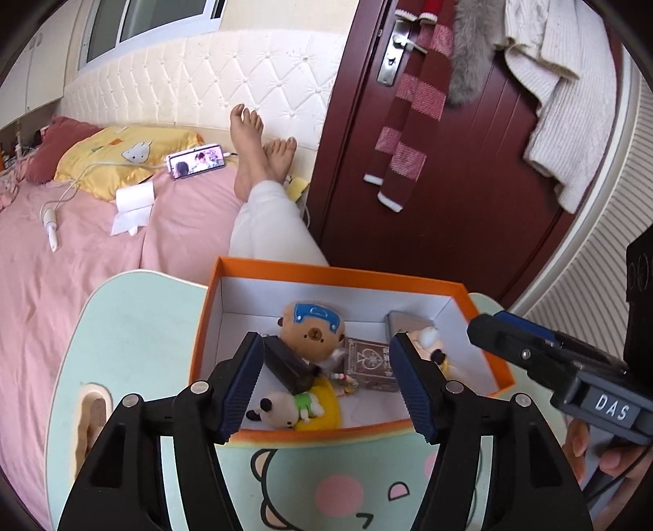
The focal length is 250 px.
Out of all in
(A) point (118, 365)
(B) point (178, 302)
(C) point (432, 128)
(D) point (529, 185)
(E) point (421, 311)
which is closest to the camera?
(A) point (118, 365)

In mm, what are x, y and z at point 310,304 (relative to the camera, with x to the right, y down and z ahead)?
(-12, 27, 212)

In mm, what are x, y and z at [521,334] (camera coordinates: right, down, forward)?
(95, 29, 91)

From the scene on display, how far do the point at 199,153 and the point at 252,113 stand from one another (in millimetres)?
234

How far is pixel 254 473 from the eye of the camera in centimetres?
12.4

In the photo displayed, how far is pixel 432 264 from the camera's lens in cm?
73.5

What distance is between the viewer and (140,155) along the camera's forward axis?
481 millimetres

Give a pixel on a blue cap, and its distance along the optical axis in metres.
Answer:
(316,314), 0.204 metres

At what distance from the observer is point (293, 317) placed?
7.84 inches

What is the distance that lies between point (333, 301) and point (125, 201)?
53.3cm

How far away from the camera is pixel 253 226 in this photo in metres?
0.385

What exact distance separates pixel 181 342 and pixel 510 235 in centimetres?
80.9

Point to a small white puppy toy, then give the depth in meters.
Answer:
(280, 409), 0.143 meters

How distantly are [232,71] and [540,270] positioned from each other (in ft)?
3.701

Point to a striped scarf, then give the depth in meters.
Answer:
[404,123], 0.480 meters

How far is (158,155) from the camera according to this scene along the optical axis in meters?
0.533

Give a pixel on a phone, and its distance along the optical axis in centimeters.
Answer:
(196,163), 58.2 centimeters

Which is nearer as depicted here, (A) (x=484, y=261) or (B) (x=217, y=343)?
(B) (x=217, y=343)

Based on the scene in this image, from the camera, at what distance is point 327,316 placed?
20.6cm

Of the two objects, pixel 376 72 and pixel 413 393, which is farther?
pixel 376 72

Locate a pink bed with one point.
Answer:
[82,253]

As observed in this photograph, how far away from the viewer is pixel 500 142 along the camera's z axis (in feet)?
1.504

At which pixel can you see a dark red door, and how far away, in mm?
[469,184], 557 mm
